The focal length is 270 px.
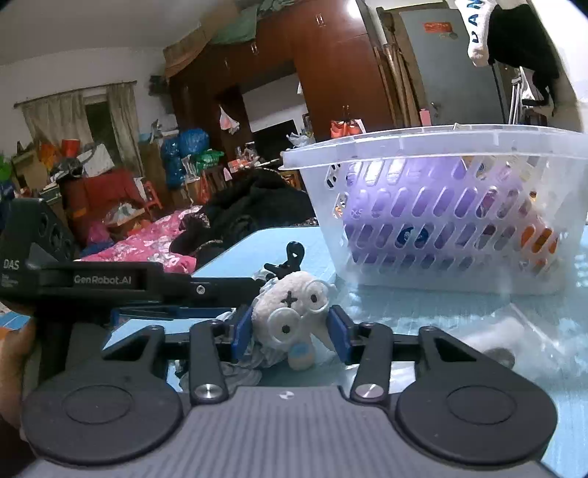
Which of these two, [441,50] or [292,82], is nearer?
[441,50]

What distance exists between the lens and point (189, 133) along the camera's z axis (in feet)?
9.650

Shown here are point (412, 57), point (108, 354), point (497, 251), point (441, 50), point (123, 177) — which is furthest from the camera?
point (123, 177)

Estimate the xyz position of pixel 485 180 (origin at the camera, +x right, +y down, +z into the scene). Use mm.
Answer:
(132, -44, 148)

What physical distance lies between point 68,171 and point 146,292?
10.296 feet

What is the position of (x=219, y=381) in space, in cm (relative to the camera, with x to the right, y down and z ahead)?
(-1.8, 3.4, 6.0)

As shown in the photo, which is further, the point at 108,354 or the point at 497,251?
the point at 497,251

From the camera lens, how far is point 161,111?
3327 mm

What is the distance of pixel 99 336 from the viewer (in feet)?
0.408

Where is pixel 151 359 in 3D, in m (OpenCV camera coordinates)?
(-0.040, 0.033, 0.067)

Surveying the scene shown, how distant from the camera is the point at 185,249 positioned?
1281mm

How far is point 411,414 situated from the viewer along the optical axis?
45mm

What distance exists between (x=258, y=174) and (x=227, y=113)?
2.019 metres

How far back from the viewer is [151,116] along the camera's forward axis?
3.235m

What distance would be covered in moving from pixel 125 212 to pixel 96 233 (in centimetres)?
40.8

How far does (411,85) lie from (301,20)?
4.070 ft

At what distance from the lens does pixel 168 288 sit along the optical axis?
0.136 m

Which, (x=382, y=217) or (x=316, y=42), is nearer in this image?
(x=382, y=217)

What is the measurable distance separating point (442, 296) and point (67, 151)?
3.496 m

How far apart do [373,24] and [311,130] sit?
4.544ft

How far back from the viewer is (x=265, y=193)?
1.437m

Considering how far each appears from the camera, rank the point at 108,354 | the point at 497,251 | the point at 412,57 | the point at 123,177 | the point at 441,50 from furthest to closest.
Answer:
the point at 123,177 > the point at 412,57 > the point at 441,50 > the point at 497,251 > the point at 108,354

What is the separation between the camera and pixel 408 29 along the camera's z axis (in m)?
1.813
